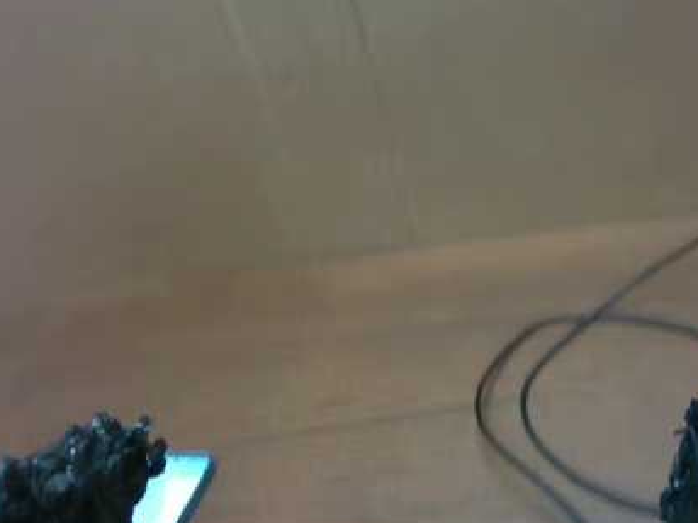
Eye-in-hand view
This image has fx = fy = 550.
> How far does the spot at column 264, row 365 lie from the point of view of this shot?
I'd estimate 58.9 cm.
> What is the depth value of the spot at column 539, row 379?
45.1 cm from the camera.
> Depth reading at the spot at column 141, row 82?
Maybe 67.6 cm.
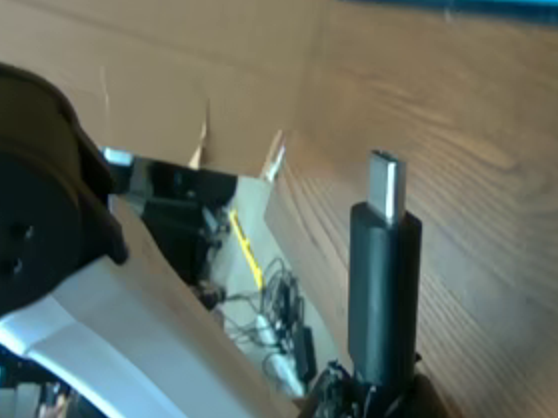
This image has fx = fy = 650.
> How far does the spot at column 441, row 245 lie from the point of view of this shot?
I'd estimate 52.9 cm.
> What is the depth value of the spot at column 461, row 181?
51.7 cm from the camera.
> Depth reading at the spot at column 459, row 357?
Maybe 48.8 cm.
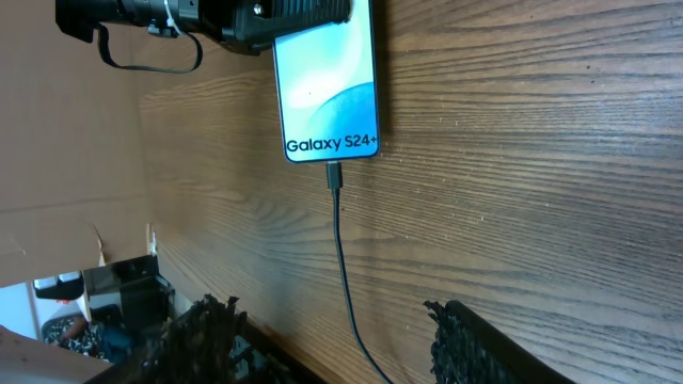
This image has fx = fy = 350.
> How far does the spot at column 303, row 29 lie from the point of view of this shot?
I'd estimate 25.2 cm.
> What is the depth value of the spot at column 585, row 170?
19.5 cm from the camera.
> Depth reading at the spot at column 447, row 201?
Maybe 26.0 cm.
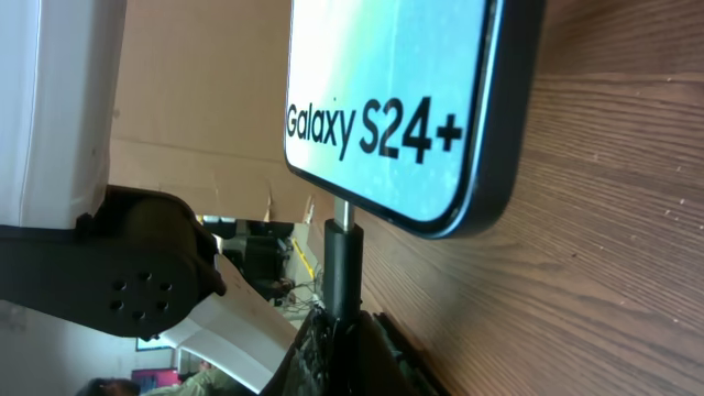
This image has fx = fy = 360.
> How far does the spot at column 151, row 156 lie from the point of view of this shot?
I'd estimate 72.8 cm.
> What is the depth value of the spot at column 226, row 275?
25.7 cm from the camera.
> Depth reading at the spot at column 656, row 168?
Maybe 25.7 cm.
